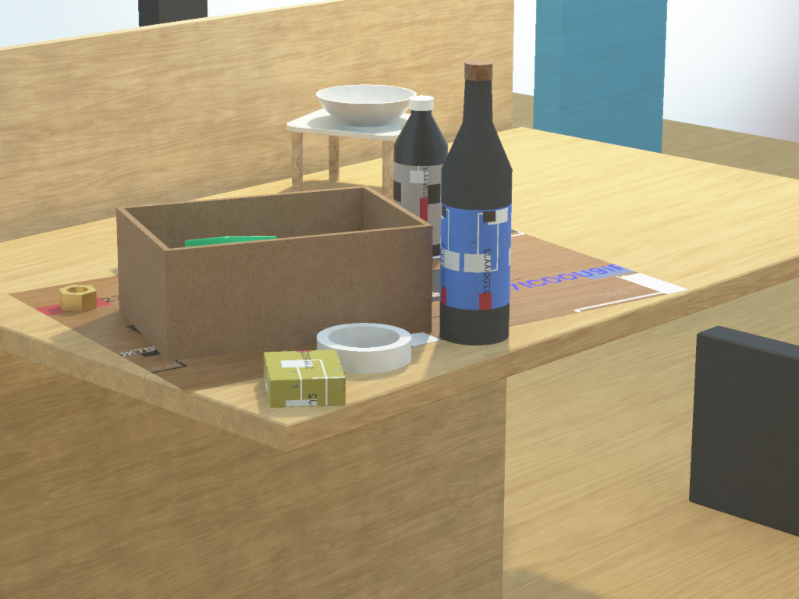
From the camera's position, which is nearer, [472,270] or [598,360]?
[472,270]

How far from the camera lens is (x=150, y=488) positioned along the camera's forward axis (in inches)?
119.06

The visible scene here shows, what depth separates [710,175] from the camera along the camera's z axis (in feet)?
10.149

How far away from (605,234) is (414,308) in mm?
503

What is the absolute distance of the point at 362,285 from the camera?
2306 mm

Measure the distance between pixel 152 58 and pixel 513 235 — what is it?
1.798 ft

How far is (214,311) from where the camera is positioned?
225.0cm

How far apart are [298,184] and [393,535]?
744mm

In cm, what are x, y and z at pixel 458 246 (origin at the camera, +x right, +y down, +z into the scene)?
(6.3, -5.6, 227.8)

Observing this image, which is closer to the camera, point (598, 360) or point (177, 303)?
point (177, 303)

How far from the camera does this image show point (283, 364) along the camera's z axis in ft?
7.038

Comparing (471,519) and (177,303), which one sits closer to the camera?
(177,303)

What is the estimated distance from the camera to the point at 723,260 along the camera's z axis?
8.669ft

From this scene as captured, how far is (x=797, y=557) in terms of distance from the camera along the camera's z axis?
390.7cm

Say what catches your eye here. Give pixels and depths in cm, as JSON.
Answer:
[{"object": "box", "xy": [303, 378], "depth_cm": 210.3}]

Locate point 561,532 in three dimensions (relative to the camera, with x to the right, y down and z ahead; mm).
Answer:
(304, 437, 4014)

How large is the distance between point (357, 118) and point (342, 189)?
16.30 inches

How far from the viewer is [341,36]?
10.236ft
